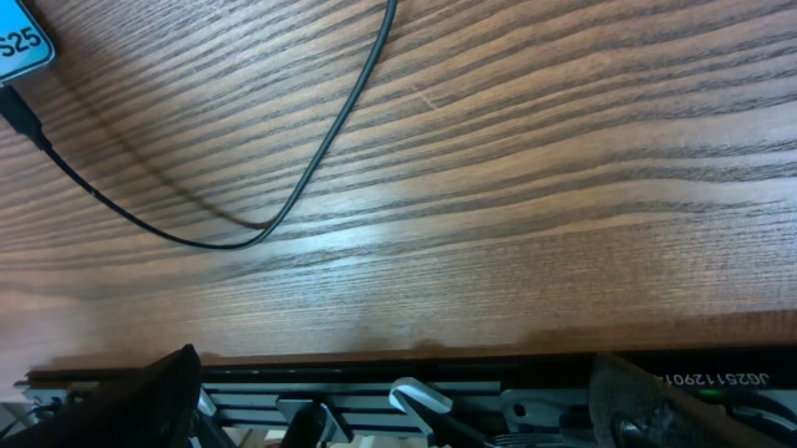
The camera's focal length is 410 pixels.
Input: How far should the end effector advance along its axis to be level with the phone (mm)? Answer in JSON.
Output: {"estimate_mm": 152}
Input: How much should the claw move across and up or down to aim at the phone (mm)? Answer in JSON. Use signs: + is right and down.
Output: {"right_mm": -190, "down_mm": -69}
